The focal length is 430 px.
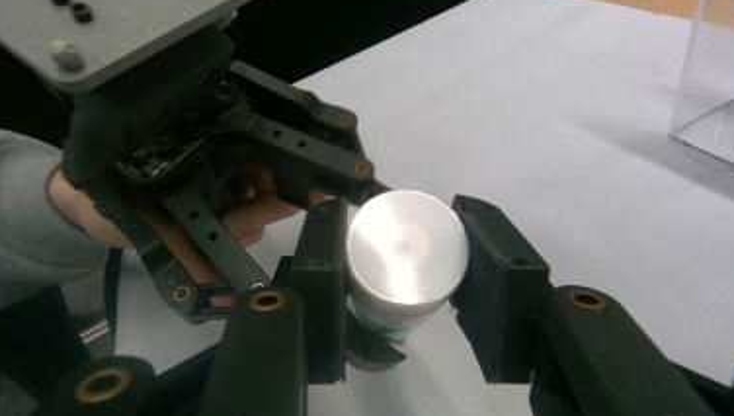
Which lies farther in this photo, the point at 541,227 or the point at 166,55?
the point at 541,227

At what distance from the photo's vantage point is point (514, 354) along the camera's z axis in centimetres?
7.6

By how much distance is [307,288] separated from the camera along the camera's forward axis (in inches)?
2.89

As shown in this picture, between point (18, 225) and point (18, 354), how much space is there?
253 millimetres

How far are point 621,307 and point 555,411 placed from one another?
0.064ft

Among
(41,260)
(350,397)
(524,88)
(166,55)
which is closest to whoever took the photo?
(166,55)

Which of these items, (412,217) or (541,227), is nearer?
(412,217)

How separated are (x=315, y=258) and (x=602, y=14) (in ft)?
1.440

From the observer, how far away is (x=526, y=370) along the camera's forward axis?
0.253ft

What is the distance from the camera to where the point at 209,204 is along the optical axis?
155mm

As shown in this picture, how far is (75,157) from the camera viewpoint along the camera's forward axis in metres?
0.137

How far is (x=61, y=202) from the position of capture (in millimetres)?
211

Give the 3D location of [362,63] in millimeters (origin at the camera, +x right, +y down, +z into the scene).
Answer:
(-5, -159, 466)

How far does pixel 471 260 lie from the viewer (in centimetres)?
8.9

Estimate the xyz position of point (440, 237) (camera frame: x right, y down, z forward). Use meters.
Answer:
(0.016, 0.006, 0.091)

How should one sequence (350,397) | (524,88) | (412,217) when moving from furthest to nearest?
(524,88) > (350,397) > (412,217)

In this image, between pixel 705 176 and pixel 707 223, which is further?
pixel 705 176

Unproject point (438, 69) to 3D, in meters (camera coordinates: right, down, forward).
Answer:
(0.069, -0.133, 0.409)

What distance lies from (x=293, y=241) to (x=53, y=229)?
0.446 ft

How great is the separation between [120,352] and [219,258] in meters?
0.187

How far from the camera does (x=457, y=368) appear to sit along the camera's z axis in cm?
19.7

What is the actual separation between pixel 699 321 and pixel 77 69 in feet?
0.792

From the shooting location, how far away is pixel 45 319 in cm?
40.1
